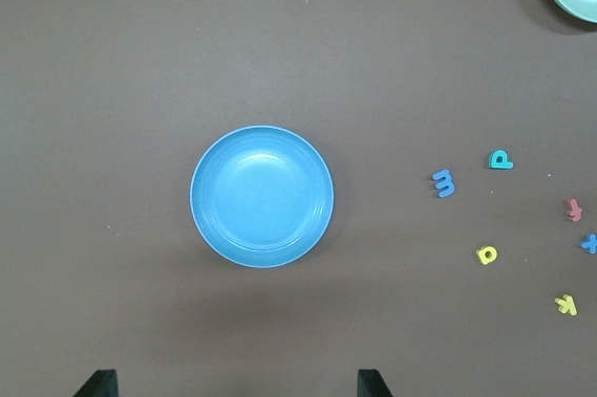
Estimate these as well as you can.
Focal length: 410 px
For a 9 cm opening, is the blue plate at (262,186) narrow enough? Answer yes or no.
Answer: no
